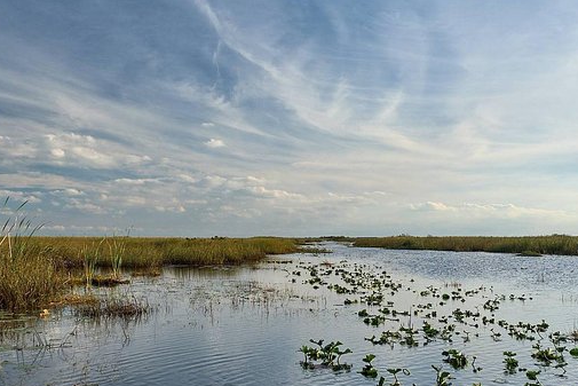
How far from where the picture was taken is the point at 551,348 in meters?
13.3

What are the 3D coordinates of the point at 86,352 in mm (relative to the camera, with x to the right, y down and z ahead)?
(-5324, 4212, 13008)

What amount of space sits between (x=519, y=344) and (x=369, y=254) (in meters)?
48.8

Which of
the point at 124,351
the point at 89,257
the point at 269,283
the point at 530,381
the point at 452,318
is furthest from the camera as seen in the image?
the point at 89,257

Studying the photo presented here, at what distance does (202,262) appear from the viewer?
4079cm

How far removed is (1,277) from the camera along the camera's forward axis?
703 inches

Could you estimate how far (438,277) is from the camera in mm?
32465

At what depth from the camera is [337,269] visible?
38267 millimetres

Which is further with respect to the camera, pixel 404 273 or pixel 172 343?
pixel 404 273

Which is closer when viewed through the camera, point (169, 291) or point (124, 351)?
point (124, 351)

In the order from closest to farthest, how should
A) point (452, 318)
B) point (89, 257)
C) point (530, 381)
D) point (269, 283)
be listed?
point (530, 381)
point (452, 318)
point (269, 283)
point (89, 257)

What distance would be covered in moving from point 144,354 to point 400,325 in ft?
28.5

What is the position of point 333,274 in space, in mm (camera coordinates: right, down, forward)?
(3293, 5973, 35017)

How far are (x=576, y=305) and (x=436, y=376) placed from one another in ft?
44.4

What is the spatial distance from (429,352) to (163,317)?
31.9 ft

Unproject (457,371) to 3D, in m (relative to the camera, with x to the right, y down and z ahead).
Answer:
(4.11, 4.37, 11.48)

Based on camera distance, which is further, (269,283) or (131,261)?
(131,261)

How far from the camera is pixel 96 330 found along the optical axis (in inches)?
619

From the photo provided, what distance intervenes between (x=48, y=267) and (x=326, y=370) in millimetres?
15013

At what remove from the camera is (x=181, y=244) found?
1863 inches

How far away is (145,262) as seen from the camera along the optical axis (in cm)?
3719

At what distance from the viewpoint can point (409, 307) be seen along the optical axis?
2054cm

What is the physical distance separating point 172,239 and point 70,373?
160ft
